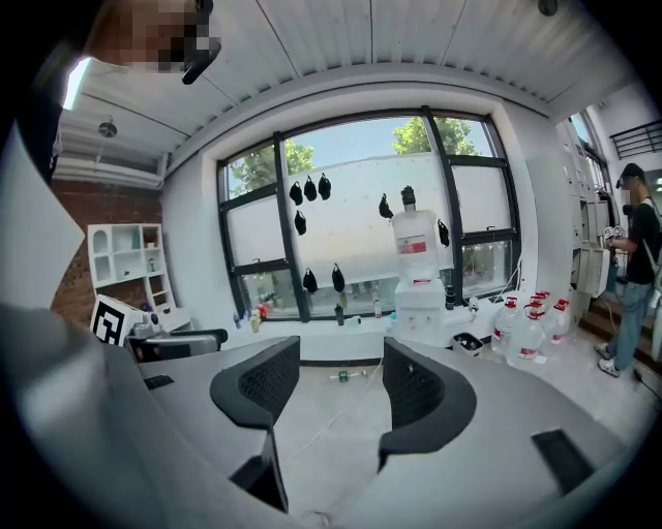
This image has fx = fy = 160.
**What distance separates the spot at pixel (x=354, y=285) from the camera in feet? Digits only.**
5.3

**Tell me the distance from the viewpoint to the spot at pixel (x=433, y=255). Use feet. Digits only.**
2.8

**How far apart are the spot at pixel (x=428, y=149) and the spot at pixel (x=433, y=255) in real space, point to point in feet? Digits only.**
4.2

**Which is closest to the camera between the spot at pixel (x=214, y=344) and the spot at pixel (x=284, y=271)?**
spot at pixel (x=214, y=344)

